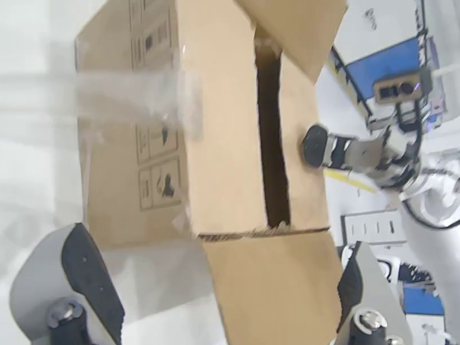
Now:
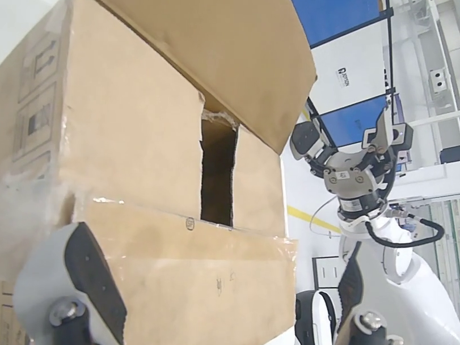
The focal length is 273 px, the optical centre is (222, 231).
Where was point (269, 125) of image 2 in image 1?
[307, 51]
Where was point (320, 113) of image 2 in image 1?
[346, 63]
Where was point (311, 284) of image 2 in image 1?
[340, 240]
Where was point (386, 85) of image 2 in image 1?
[418, 27]
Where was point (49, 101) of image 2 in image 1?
[162, 23]
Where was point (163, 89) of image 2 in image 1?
[229, 16]
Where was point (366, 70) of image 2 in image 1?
[395, 11]
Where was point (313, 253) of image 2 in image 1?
[342, 211]
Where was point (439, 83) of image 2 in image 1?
out of view
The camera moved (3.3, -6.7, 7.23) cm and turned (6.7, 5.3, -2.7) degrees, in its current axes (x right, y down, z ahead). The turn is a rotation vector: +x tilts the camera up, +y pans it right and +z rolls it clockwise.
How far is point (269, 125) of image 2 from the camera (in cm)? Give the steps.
Match in image 1: (307, 51)
Lens distortion: too large to triangulate
Estimated depth ≈ 33.3 cm
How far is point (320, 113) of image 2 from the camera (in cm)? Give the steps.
Match in image 1: (346, 63)
Lens distortion: too large to triangulate
Estimated depth ≈ 380.1 cm
